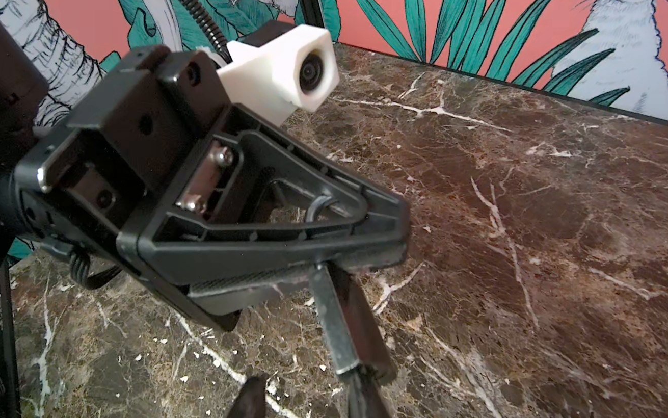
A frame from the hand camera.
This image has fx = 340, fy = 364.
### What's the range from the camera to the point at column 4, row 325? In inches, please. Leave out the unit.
17.0

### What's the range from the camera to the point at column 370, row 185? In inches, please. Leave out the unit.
4.6

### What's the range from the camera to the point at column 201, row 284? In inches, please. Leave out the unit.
4.7

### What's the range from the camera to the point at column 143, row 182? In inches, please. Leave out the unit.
4.3

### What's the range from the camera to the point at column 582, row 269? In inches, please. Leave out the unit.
13.0

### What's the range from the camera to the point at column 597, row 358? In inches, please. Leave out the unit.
11.3

